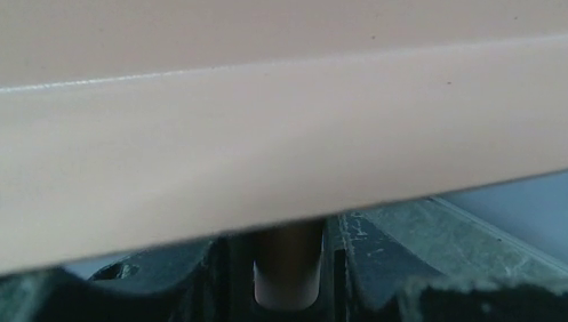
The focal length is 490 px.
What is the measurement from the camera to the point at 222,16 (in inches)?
3.49

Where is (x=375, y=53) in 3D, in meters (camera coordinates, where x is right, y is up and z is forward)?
(0.018, 0.021, 0.093)

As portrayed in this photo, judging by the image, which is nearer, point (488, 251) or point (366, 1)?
point (366, 1)

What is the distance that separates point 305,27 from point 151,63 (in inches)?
1.13

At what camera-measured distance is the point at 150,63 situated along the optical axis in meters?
0.088

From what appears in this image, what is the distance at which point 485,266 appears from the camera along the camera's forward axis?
60.6 centimetres

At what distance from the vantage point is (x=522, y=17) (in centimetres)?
9.6

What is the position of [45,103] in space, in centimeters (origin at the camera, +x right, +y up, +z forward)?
(-3.9, 1.0, 8.3)

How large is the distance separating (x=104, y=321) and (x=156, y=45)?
0.054 meters

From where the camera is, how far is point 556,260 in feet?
2.018

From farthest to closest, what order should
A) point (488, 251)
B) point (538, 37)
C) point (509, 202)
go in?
point (509, 202)
point (488, 251)
point (538, 37)

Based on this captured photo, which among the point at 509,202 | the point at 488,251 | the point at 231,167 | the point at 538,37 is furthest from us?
the point at 509,202

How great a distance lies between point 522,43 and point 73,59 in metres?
0.086

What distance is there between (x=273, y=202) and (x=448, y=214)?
67.7 centimetres

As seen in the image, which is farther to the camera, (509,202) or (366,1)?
(509,202)

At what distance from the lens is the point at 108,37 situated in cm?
8.7

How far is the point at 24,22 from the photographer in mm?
85

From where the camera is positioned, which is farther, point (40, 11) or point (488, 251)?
point (488, 251)

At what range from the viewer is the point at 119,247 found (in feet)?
0.210

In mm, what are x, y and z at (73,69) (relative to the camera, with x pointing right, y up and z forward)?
(-36, 16, 86)

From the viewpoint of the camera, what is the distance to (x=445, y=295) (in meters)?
0.034

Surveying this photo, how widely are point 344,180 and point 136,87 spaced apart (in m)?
0.040

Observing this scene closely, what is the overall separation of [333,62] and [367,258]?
36mm
